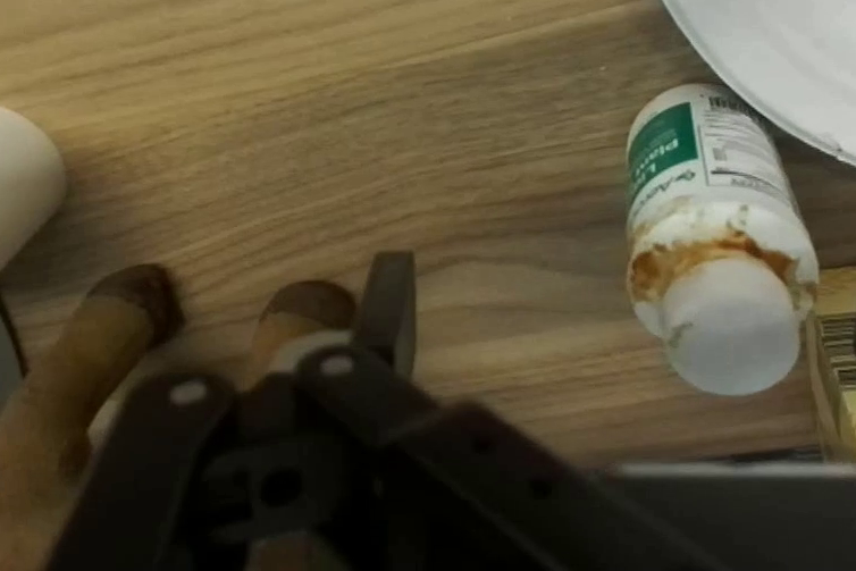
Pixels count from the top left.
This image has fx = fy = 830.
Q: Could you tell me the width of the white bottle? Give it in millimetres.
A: 38
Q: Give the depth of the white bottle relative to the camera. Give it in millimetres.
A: 173
